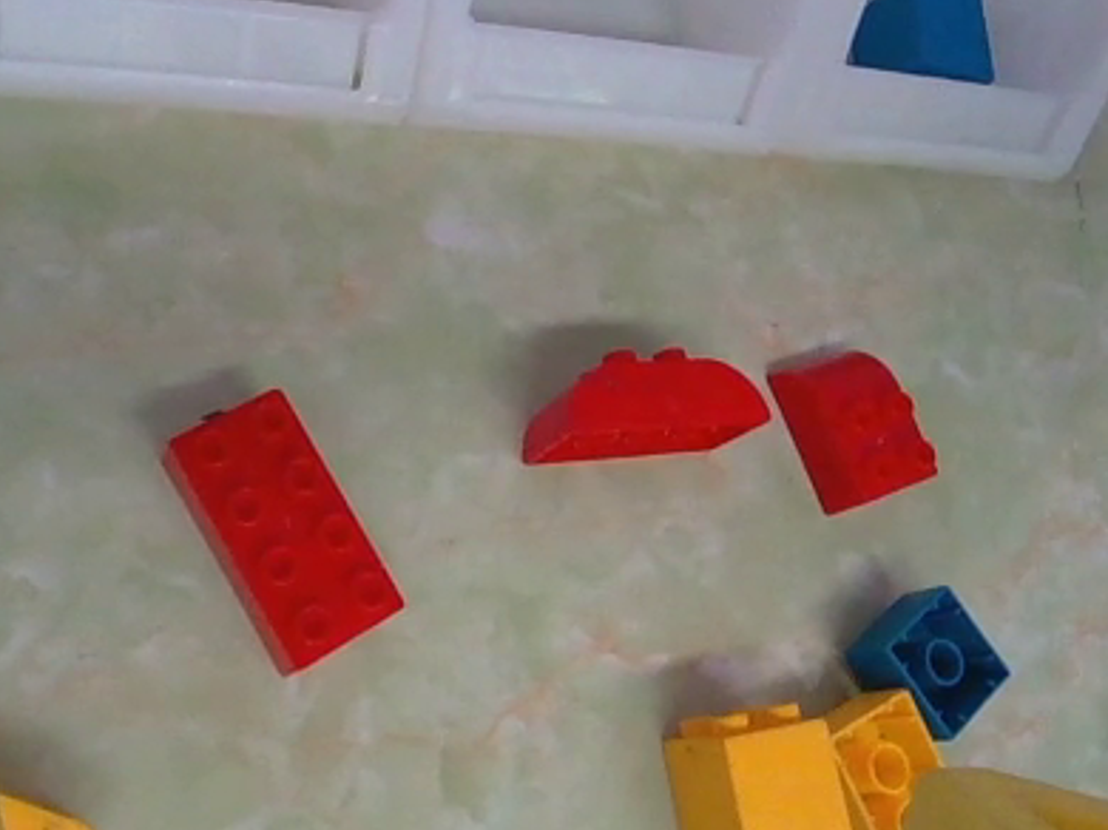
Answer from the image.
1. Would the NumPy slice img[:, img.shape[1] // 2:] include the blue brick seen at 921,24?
yes
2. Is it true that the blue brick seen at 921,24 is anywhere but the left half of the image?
yes
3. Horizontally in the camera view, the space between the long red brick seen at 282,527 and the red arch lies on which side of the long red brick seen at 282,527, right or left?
right
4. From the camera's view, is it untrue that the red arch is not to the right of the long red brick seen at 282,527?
yes
